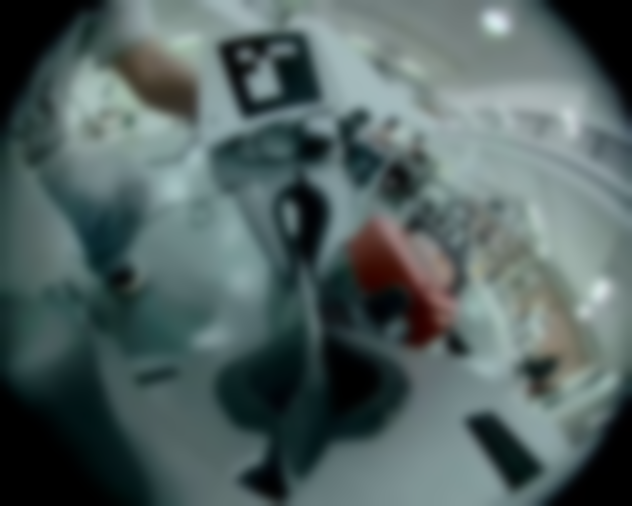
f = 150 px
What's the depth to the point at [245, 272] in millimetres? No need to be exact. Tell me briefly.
Looks like 530 millimetres.
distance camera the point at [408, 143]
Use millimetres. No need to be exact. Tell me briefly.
Close to 1831 millimetres.
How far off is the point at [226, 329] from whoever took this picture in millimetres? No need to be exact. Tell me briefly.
383 millimetres, roughly.
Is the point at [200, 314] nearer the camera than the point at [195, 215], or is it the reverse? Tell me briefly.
The point at [200, 314], by the look of it.
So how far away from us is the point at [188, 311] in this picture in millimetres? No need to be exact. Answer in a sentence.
Its depth is about 360 millimetres.
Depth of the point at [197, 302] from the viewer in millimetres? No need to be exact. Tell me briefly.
389 millimetres or so.
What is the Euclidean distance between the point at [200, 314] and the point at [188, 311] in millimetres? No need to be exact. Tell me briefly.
About 45 millimetres.
